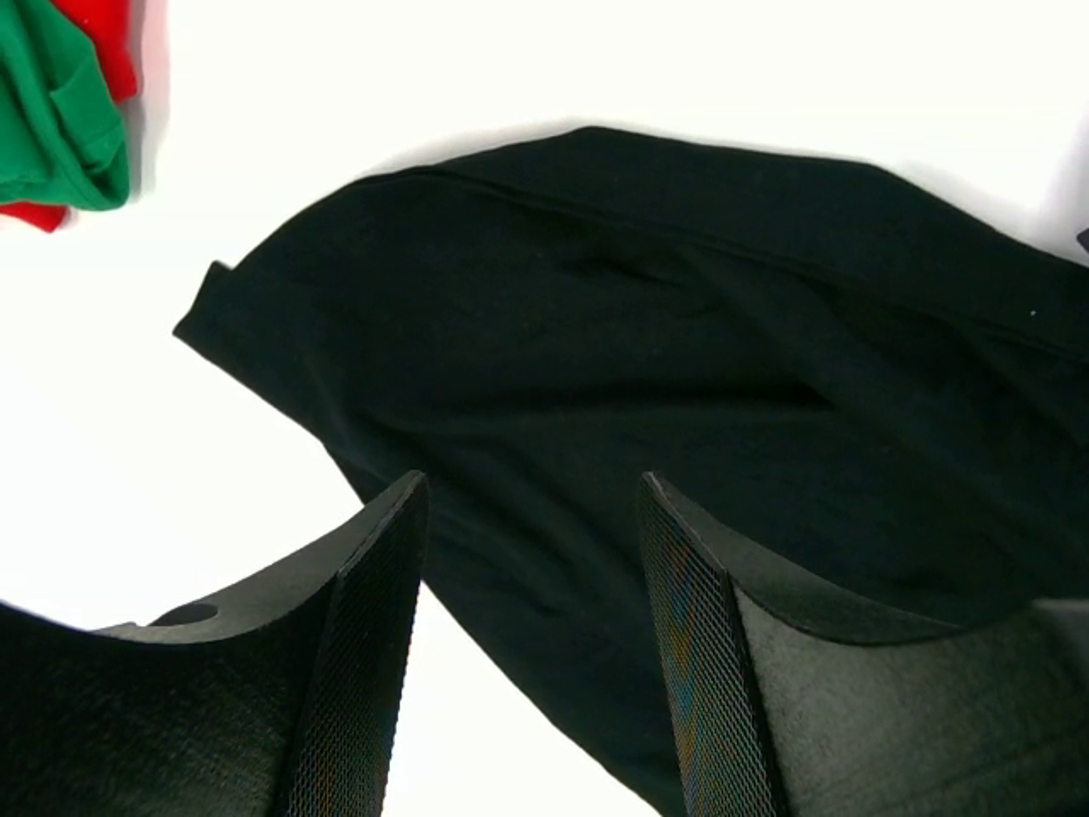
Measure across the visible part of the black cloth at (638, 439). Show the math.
True span ~ 28.5 cm
Edge pixels: (456, 617), (904, 182)
Apparent span = sqrt((904 - 456)**2 + (617 - 182)**2) = 624 px
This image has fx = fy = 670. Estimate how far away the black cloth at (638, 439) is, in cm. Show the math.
Distance = focal length * true span / apparent span = 670 * 28.5 / 624 = 30.6 cm
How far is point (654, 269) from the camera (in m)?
0.290
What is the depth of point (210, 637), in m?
0.062
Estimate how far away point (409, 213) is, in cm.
28.5
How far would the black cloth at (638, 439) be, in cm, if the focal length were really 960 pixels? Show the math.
Distance = focal length * true span / apparent span = 960 * 28.5 / 624 = 43.8 cm
